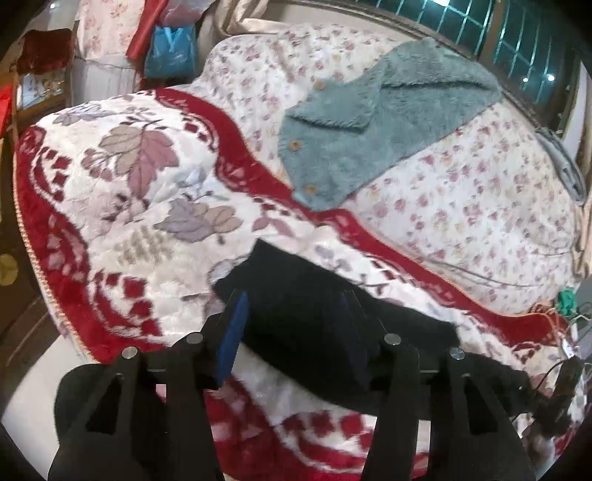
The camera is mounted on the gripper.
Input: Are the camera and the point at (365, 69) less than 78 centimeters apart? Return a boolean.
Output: True
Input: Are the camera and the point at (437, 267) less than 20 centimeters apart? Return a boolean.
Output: False
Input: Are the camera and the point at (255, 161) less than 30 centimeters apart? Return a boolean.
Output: False
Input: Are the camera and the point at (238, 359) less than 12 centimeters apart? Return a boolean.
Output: False
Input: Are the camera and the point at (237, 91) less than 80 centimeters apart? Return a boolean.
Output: True
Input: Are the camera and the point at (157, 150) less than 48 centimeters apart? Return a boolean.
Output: True
